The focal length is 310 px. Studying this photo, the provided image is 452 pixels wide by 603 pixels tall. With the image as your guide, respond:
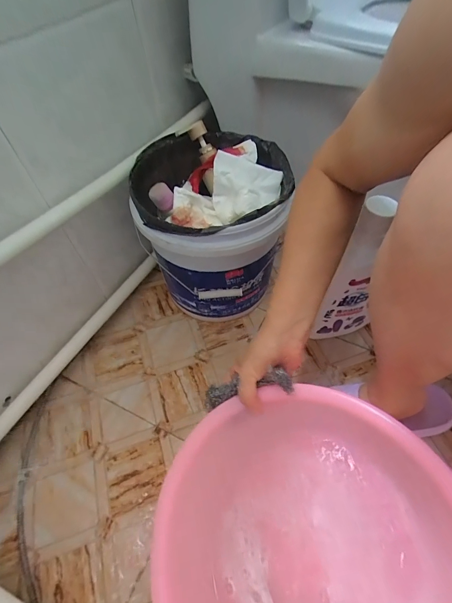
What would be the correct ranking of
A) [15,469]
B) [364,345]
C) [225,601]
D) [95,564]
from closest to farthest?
[225,601]
[95,564]
[15,469]
[364,345]

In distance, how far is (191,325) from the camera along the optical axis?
637 millimetres

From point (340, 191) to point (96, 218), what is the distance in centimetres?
38.7

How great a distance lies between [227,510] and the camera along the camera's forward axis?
1.396 feet

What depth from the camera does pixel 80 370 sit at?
57.9cm

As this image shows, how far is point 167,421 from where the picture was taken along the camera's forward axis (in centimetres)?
52.6

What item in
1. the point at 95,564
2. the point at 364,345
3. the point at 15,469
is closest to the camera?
the point at 95,564

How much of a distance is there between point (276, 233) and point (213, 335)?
0.839 ft

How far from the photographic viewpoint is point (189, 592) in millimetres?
374

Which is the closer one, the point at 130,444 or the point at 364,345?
the point at 130,444

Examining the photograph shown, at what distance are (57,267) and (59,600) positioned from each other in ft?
1.510

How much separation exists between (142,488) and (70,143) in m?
0.541

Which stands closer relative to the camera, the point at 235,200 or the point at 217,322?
the point at 235,200

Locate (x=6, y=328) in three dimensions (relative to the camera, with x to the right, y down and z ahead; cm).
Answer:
(-31.7, 3.9, 44.6)

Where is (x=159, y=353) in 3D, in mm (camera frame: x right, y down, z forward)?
(-130, 101, 604)

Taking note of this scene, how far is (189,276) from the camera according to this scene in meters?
0.520

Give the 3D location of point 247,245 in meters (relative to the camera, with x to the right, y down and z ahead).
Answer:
(0.031, -0.081, 0.449)

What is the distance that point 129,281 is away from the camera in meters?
0.665

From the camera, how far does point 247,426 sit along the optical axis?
0.452 metres

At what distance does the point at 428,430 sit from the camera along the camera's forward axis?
0.472 meters

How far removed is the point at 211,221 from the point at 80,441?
421mm

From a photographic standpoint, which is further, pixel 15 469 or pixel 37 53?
pixel 15 469

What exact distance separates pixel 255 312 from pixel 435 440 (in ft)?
1.213
